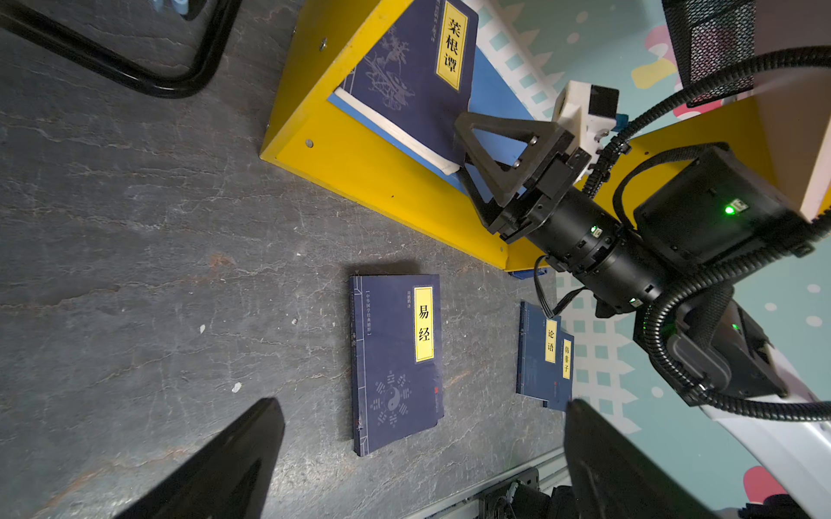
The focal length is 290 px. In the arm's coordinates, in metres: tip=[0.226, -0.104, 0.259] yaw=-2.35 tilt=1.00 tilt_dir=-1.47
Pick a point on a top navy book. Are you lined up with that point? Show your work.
Top navy book: at (411, 78)
Spot straight below the gripper: (230, 359)
Gap right in the image ≈ 0.074 m
Gap up in the image ≈ 0.227 m
Image right, in the arm's axes = (cos(yaw), sin(yaw)) = (cos(-2.35), sin(-2.35)) = (-0.703, -0.711)
Image up, in the arm's axes = (-sin(yaw), cos(yaw)) = (0.711, -0.703)
Move = gap right × image right + gap up × image up = 0.074 × (-0.703, -0.711) + 0.227 × (0.711, -0.703) = (0.109, -0.212) m
New position = tip + move = (0.226, -0.104) + (0.109, -0.212) = (0.335, -0.316) m
Distance to move = √(0.109² + (-0.212)²) = 0.238 m
Lined up (within 0.02 m)? 0.238 ≥ 0.02, so no
